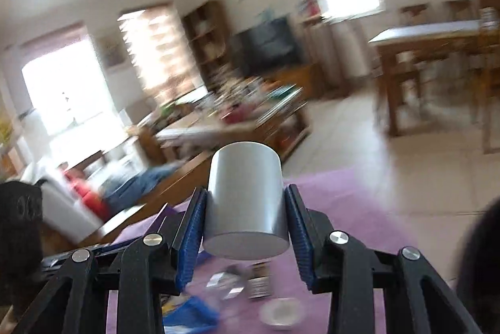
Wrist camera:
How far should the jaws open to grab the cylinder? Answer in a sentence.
The physical width of the cylinder comes out to 3.4 cm.

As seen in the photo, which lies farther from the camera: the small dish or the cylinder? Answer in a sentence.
Of the small dish and the cylinder, the one farther from the camera is the small dish.

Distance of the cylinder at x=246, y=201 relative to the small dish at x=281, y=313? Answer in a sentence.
The 3D distance between the small dish and the cylinder comes to 21.3 cm.

